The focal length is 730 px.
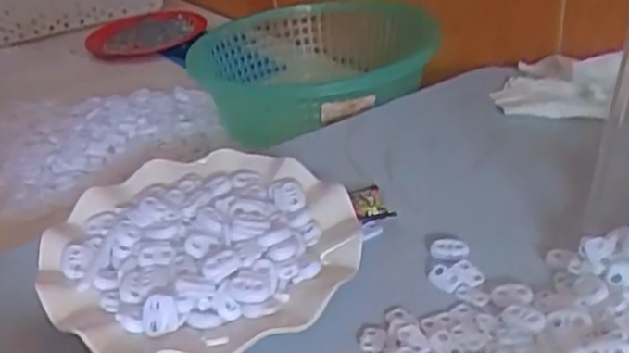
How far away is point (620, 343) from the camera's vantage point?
337mm

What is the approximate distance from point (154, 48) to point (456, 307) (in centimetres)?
70.2

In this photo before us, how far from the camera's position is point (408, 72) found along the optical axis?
60.4 centimetres

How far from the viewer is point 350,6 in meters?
0.772

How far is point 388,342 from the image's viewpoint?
1.207 ft

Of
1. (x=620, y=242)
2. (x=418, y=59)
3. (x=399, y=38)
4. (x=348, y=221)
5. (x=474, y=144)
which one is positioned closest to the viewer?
(x=620, y=242)

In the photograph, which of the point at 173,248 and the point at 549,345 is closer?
the point at 549,345

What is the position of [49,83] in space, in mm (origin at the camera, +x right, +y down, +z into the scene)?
(-371, -130, 1008)

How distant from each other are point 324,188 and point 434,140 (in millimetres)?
126

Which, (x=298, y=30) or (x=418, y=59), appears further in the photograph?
(x=298, y=30)

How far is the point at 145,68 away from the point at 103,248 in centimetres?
55.2

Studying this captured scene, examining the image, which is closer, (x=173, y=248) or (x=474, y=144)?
(x=173, y=248)

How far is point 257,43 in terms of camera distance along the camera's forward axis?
78.3cm

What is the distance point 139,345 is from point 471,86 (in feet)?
1.159

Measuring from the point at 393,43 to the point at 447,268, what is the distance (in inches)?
15.41

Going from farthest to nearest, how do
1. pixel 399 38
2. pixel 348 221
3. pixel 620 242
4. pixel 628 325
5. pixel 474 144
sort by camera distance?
pixel 399 38, pixel 474 144, pixel 348 221, pixel 620 242, pixel 628 325

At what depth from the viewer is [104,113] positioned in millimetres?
704

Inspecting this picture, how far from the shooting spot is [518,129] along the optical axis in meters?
0.548

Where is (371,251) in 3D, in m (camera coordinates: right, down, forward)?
(0.034, 0.044, 0.431)

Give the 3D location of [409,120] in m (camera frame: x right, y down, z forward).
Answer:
(0.073, -0.042, 0.558)

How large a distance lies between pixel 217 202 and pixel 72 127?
1.138 feet

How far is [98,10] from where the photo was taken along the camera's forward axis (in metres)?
1.151

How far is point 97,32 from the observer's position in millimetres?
1001
